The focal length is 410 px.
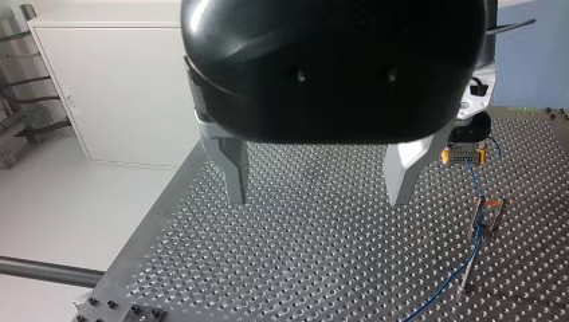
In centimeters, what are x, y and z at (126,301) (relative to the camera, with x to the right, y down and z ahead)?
(-23.5, 18.5, 59.2)

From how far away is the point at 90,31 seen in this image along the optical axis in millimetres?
1602

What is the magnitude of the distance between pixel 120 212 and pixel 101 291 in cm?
124.4

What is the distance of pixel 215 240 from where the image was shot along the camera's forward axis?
0.678 metres

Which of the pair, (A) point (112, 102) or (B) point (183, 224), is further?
(A) point (112, 102)

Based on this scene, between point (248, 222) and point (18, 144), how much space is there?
2.000 meters

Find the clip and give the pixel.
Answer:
(489,203)

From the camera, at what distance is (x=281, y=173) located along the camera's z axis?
32.07 inches

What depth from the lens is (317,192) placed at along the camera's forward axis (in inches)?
30.06

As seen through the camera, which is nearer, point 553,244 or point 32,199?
point 553,244

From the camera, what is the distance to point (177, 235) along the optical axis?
2.271 feet

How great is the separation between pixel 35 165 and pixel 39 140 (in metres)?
0.232

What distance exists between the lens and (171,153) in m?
1.936

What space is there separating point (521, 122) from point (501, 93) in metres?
0.205

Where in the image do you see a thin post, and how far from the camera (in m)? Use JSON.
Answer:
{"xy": [467, 275], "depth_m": 0.560}

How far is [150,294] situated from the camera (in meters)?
0.599

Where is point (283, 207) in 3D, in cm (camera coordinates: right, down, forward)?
(-1.0, 6.1, 73.6)

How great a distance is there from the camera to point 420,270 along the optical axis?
60.9 cm

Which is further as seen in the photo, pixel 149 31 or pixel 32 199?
pixel 32 199
